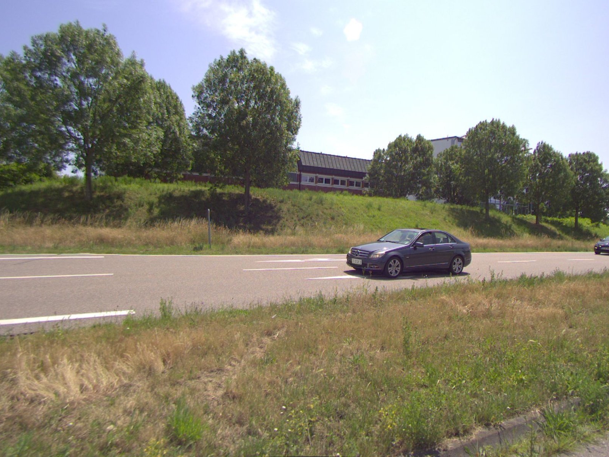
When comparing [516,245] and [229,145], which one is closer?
[229,145]

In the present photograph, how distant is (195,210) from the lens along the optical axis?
25.3m

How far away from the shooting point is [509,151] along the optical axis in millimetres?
37808

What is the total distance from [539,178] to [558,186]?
2.56 m

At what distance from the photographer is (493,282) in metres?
8.14

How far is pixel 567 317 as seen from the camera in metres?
5.32

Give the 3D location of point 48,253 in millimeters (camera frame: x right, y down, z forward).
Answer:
(-8299, 767, 12320)

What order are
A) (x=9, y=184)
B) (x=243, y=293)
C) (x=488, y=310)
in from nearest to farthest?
1. (x=488, y=310)
2. (x=243, y=293)
3. (x=9, y=184)

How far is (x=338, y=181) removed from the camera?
172 ft

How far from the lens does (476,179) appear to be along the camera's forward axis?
42.1 meters

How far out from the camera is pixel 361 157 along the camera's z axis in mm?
54693

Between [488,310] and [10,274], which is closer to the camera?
[488,310]

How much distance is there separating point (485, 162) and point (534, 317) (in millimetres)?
36629

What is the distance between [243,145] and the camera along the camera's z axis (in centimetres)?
2326

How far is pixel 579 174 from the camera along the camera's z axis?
160ft

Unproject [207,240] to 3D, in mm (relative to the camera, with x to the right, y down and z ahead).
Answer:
(-4411, 523, 17082)

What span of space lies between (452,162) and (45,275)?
40.8 metres

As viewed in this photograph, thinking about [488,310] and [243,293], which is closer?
[488,310]

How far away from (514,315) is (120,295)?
21.6 ft

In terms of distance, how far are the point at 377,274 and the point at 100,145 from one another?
697 inches

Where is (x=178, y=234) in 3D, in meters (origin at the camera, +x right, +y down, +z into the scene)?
(-5.55, 0.25, 16.61)

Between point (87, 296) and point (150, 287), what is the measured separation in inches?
47.1

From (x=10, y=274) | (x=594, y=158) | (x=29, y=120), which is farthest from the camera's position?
(x=594, y=158)
